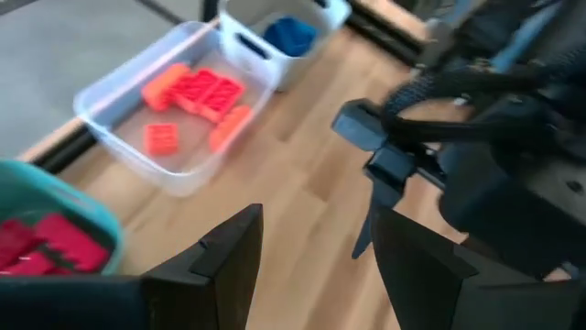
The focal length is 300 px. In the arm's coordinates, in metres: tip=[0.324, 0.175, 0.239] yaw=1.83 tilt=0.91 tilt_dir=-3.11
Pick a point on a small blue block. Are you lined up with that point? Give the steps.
Small blue block: at (289, 33)
Where the gripper would land if lowered straight down: (242, 299)
Offset right in the picture ≈ 0.036 m
Offset up in the picture ≈ 0.393 m
Picture right, in the arm's axes = (cos(yaw), sin(yaw)) = (cos(1.83), sin(1.83)) = (-0.256, 0.967)
Picture up, in the arm's axes = (-sin(yaw), cos(yaw)) = (-0.967, -0.256)
Move = offset right * picture right + offset up * picture up = 0.036 * (-0.256, 0.967) + 0.393 * (-0.967, -0.256) = (-0.389, -0.066) m
Goal = tip + move = (0.324, 0.175) + (-0.389, -0.066) = (-0.065, 0.109) m
Distance to move = sqrt((-0.389)^2 + (-0.066)^2) = 0.395 m
Lined up (within 0.02 m)? 0.395 >= 0.02, so no
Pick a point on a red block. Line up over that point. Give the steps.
Red block: at (161, 133)
Where the gripper would land if lowered straight down: (242, 299)
Offset right in the picture ≈ -0.116 m
Offset up in the picture ≈ 0.178 m
Picture right, in the arm's axes = (cos(yaw), sin(yaw)) = (cos(1.83), sin(1.83)) = (-0.256, 0.967)
Picture up, in the arm's axes = (-sin(yaw), cos(yaw)) = (-0.967, -0.256)
Move = offset right * picture right + offset up * picture up = -0.116 * (-0.256, 0.967) + 0.178 * (-0.967, -0.256) = (-0.142, -0.158) m
Goal = tip + move = (0.324, 0.175) + (-0.142, -0.158) = (0.182, 0.017) m
Distance to move = sqrt((-0.142)^2 + (-0.158)^2) = 0.212 m
Already lined up (within 0.02 m)? 0.212 >= 0.02, so no
